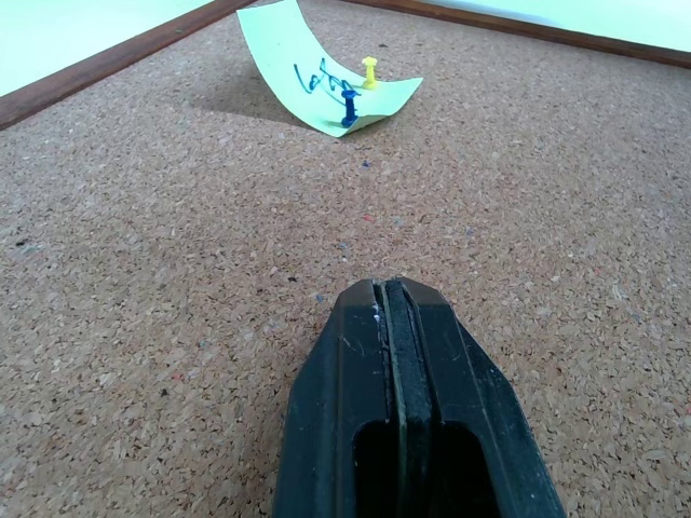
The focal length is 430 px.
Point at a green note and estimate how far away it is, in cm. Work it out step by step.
Position in the image: (308, 81)
Edges: (241, 24), (387, 115)
Size in pixels = √((387 - 241)² + (115 - 24)²) = 172 px
Real size ≈ 6.8 cm
Depth = focal length · real size / size in pixels = 430 · 6.8 / 172 = 17.0 cm
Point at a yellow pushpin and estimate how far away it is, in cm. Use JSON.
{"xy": [370, 62], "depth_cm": 18.9}
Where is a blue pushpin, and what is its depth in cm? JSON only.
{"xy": [349, 94], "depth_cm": 18.7}
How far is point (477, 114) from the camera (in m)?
0.18
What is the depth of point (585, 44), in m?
0.24
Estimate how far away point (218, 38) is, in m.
0.23
